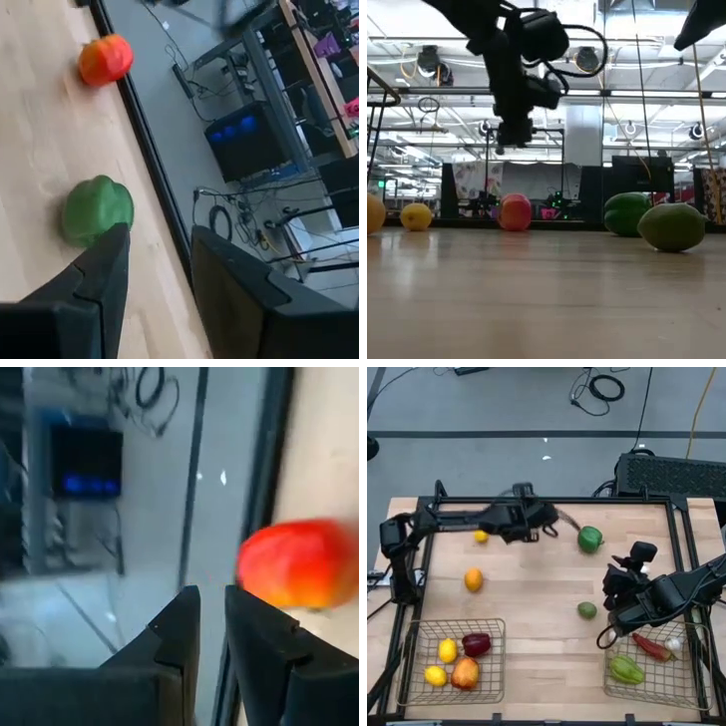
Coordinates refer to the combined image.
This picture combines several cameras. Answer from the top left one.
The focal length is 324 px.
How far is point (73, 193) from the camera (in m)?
0.370
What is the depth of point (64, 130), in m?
0.433
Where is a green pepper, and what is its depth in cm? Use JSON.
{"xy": [98, 209], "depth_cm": 34.3}
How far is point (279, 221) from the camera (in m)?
2.863
